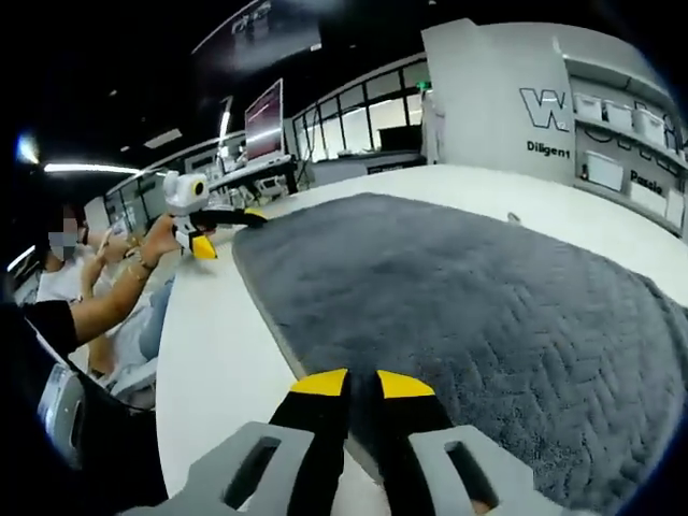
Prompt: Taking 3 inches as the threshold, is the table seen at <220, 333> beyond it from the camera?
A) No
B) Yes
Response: B) Yes

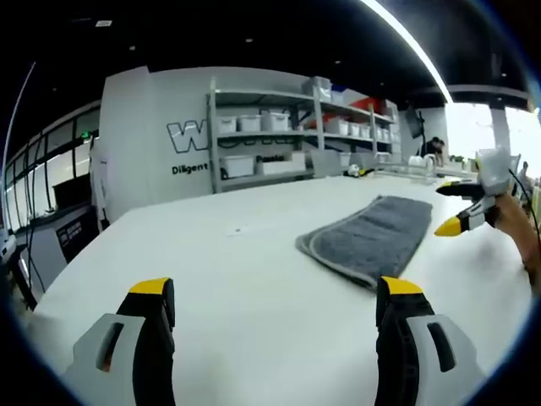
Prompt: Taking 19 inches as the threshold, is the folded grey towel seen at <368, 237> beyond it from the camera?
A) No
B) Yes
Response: A) No

